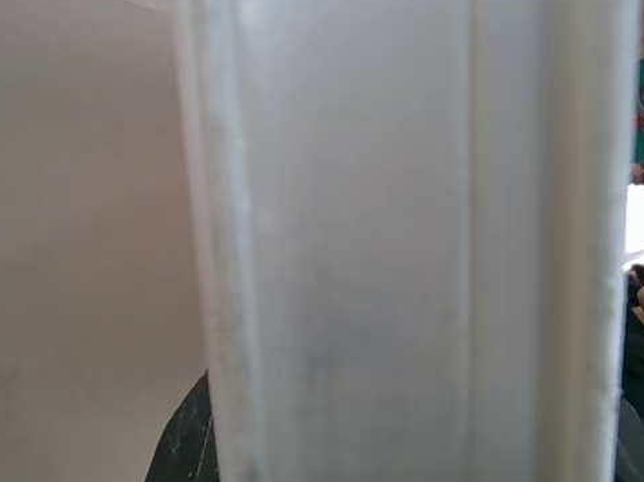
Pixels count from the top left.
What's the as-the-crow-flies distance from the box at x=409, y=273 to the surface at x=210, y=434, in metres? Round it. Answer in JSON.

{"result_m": 0.04}

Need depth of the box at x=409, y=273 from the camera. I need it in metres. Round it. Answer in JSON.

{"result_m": 0.06}

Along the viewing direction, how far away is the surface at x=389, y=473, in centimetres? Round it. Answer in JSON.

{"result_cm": 6}

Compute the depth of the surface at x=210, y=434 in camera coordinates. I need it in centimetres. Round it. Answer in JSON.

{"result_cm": 7}

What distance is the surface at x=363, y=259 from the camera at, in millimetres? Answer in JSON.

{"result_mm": 56}

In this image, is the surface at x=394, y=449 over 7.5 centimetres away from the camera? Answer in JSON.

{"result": false}

